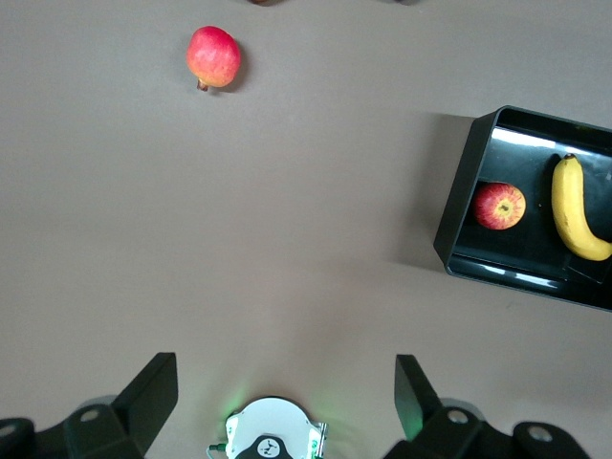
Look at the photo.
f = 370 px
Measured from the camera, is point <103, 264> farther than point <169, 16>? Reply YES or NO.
YES

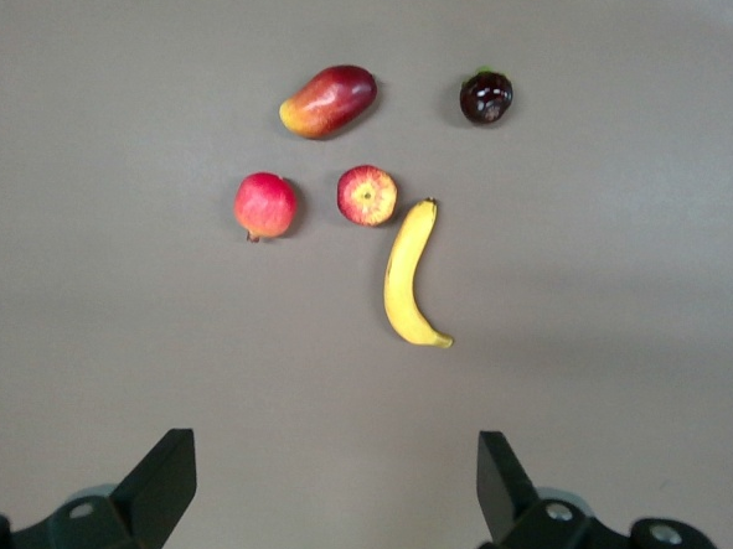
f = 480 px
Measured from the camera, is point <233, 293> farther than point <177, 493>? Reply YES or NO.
YES

